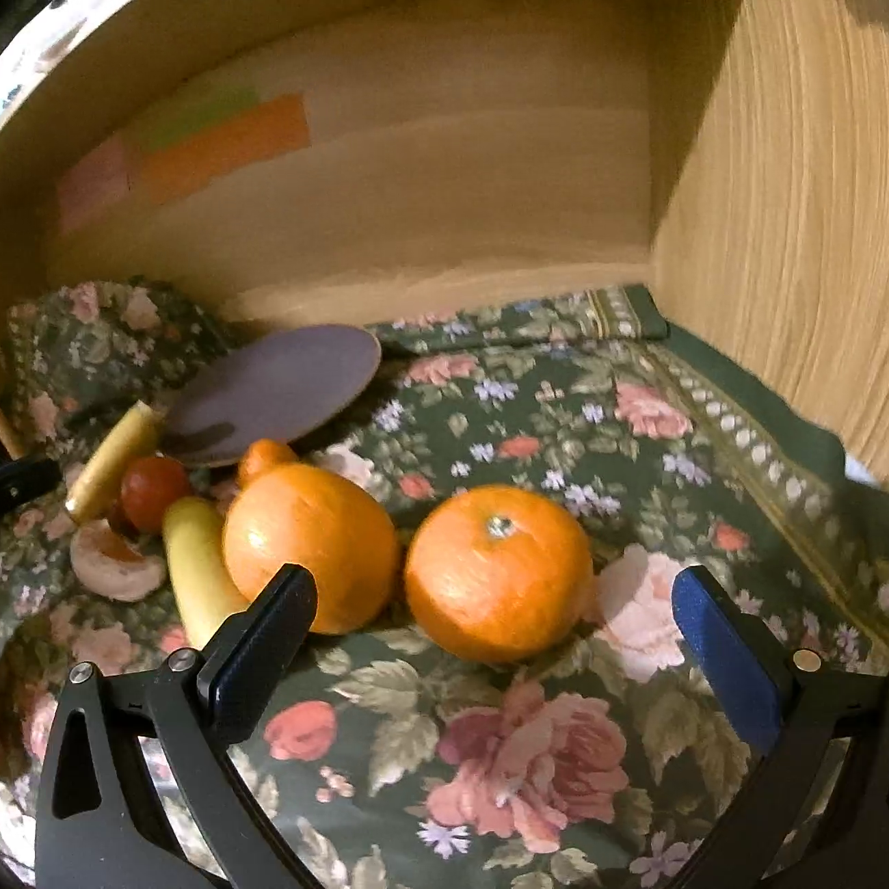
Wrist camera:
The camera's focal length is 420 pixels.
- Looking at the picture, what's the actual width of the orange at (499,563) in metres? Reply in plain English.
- Around 0.060 meters across.
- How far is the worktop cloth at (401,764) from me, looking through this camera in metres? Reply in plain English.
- I'd say 0.101 meters.
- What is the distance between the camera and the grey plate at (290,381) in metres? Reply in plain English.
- 0.311 meters or so.
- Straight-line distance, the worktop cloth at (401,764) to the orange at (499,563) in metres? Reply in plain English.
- The distance is about 0.072 meters.
